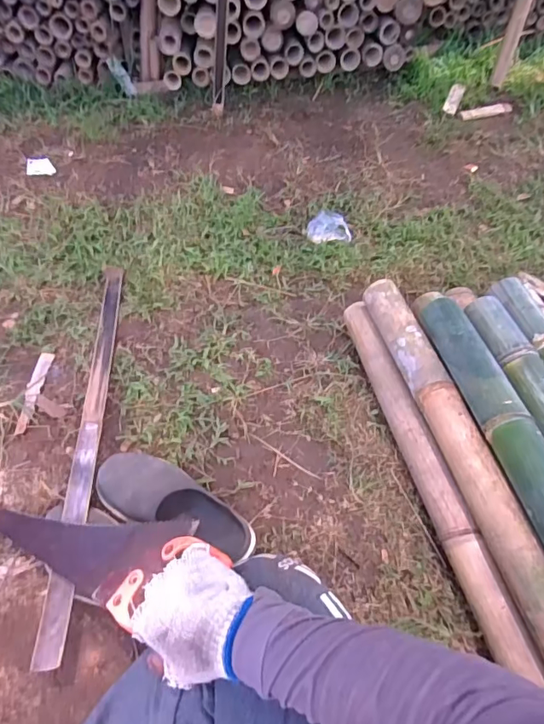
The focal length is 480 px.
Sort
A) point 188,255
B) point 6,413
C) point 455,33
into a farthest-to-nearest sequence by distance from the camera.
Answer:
point 455,33 → point 188,255 → point 6,413

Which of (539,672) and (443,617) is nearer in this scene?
(539,672)

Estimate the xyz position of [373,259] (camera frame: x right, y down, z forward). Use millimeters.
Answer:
(262, -266, 1247)

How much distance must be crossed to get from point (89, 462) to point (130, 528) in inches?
7.77

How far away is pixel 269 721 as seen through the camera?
420 mm

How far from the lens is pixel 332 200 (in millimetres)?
1446

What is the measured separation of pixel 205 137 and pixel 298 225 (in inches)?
21.21

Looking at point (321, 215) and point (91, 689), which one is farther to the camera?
point (321, 215)

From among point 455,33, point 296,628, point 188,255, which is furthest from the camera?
point 455,33

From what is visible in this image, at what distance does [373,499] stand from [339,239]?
0.77 metres

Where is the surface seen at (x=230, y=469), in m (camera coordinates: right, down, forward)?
(-0.071, 0.184, 0.822)

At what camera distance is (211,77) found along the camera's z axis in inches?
68.70

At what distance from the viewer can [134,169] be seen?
59.12 inches

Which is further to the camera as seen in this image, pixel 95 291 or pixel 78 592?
pixel 95 291

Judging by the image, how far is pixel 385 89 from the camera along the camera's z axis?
6.035 ft

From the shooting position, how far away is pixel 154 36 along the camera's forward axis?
5.882ft

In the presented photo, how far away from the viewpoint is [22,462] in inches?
33.07

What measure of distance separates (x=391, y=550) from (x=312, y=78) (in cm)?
175.8

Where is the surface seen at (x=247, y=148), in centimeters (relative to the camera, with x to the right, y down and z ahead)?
(-8.0, -70.7, 159.3)

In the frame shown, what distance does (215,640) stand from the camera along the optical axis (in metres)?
0.43

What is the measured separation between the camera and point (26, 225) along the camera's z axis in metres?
1.35

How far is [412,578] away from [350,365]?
40.8 centimetres

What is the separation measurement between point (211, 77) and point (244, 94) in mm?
129
